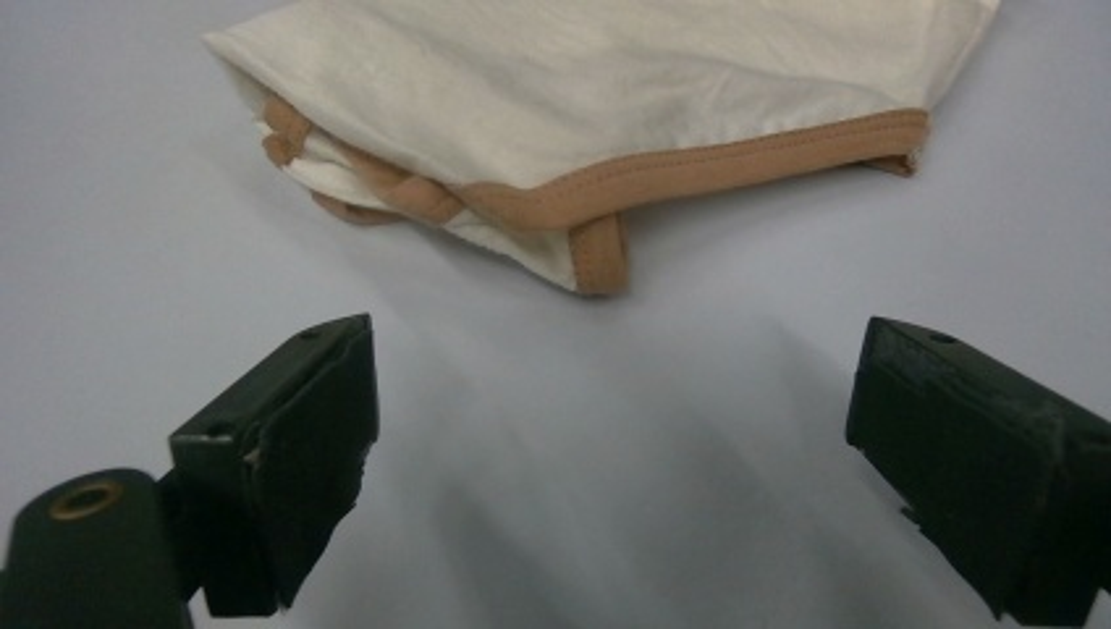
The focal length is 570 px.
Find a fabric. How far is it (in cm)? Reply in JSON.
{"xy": [499, 121], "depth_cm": 13.2}
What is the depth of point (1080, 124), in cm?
16.8
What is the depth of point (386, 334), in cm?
13.2
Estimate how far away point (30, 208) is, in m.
0.153
